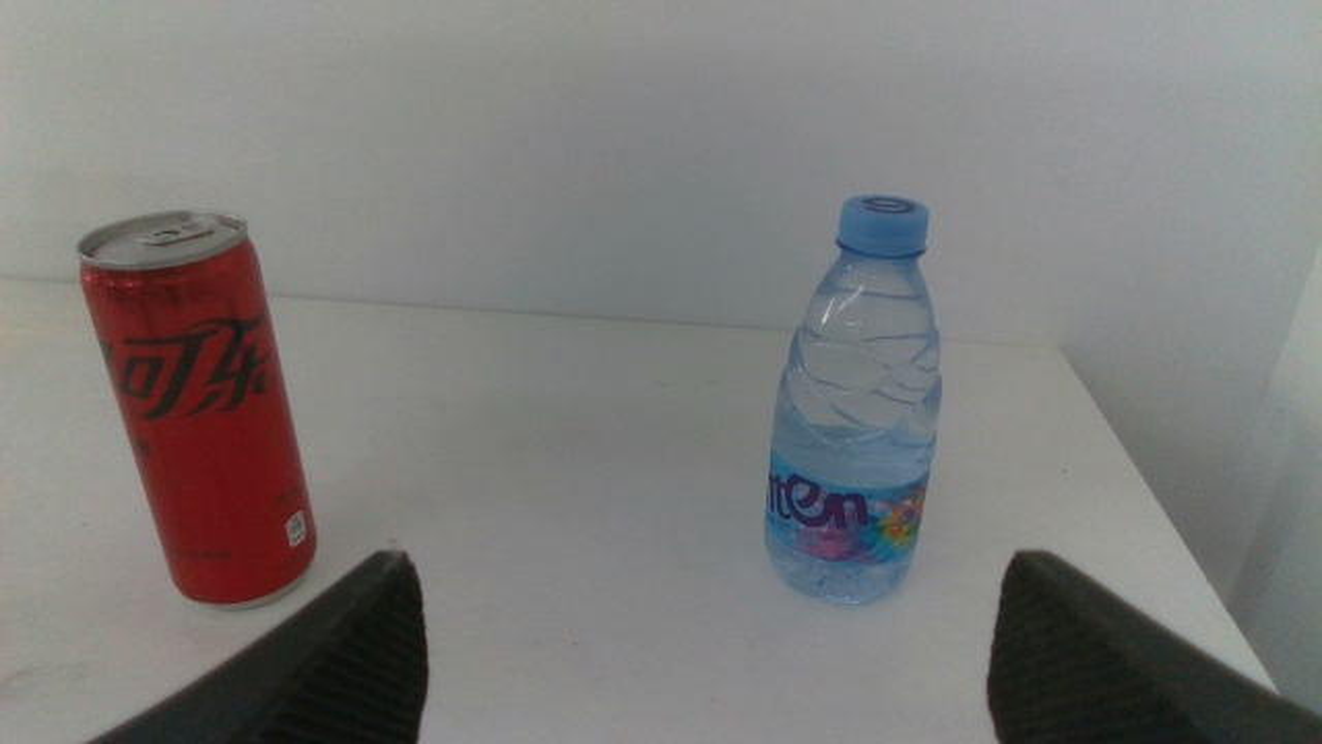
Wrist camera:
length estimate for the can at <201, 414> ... 15.3 cm.
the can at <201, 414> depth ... 33.1 cm.
